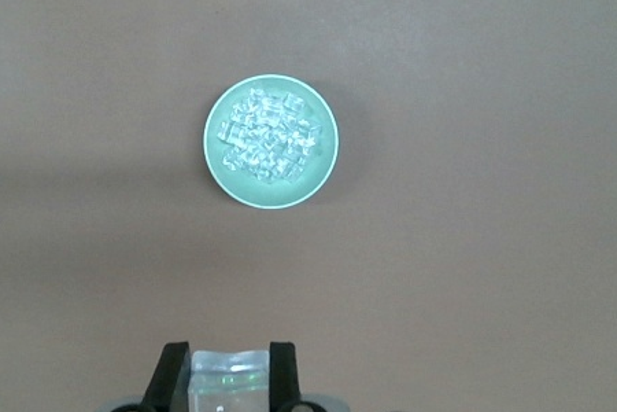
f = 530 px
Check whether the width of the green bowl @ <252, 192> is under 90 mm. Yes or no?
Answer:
no
